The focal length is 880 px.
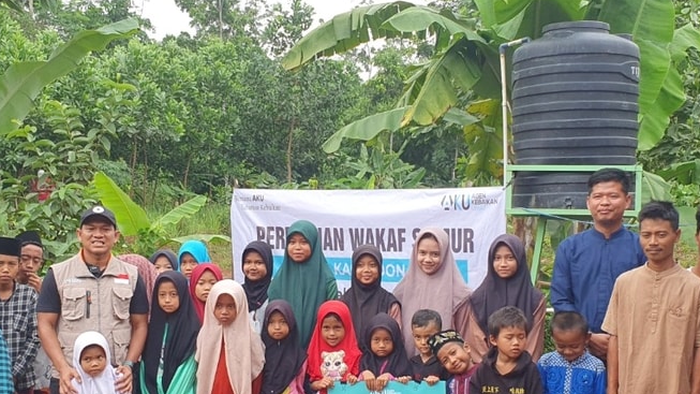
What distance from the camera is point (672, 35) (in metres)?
7.18

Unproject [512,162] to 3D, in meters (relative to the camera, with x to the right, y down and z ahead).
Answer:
(1.24, -0.26, 6.73)

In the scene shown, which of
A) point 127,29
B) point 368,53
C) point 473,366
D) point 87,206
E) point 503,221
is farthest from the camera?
point 368,53

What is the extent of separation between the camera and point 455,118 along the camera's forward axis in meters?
8.52

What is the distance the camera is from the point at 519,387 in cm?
390

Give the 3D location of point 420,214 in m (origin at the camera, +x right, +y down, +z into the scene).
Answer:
(0.43, 0.11, 5.36)

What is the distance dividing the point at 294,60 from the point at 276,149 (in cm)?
1055

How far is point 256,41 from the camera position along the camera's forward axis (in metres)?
21.4

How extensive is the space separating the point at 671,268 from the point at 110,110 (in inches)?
270

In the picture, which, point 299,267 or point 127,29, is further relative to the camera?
point 127,29

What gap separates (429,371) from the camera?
4261 mm

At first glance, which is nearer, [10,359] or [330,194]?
[10,359]

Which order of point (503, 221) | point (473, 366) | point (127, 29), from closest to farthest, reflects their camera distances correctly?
1. point (473, 366)
2. point (503, 221)
3. point (127, 29)

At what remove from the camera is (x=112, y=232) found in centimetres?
447

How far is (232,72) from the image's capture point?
17.4 metres

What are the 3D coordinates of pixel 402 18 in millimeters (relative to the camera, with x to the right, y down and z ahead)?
(404, -1361, 6870)

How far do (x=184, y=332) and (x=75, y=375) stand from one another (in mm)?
594

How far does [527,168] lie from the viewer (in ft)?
16.1

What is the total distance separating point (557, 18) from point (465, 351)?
129 inches

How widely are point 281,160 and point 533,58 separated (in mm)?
13248

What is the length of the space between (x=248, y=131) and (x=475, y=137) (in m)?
10.1

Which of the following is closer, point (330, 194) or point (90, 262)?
point (90, 262)

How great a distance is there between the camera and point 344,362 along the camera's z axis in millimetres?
4389
